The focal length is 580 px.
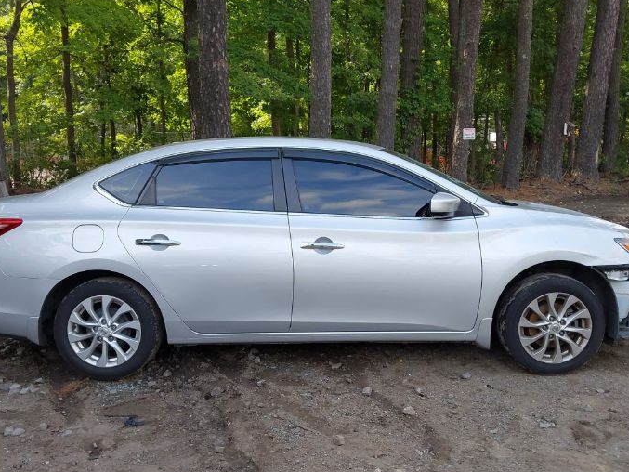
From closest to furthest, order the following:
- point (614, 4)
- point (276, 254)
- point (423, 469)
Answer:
point (423, 469), point (276, 254), point (614, 4)

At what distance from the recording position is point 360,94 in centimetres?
1765

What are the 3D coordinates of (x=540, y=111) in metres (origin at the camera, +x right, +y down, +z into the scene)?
(8.28, -4.54, 21.12)

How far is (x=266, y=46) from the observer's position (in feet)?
58.8

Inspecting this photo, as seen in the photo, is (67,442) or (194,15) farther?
(194,15)

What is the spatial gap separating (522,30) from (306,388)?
1541cm

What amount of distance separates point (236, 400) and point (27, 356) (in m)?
2.04

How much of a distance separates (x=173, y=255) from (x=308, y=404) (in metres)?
1.45

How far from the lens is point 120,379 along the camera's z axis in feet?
14.3

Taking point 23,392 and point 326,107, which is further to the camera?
point 326,107

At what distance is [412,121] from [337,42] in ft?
10.9

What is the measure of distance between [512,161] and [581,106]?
10602 mm

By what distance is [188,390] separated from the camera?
4228 millimetres

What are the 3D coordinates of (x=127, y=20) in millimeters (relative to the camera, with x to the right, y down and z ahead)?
(-4792, -5518, 15140)

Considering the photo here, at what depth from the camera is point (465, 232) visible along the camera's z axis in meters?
4.33

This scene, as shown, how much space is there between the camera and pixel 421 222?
14.2 ft

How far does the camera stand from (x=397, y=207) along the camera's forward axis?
174 inches

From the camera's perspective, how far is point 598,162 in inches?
894

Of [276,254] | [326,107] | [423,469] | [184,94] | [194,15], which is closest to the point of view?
[423,469]

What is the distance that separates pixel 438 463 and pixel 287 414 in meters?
1.07

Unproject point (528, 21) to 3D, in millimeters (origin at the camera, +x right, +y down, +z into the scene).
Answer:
(6074, -6074, 16448)

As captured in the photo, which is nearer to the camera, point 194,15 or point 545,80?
point 194,15

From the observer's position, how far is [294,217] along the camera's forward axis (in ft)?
14.2
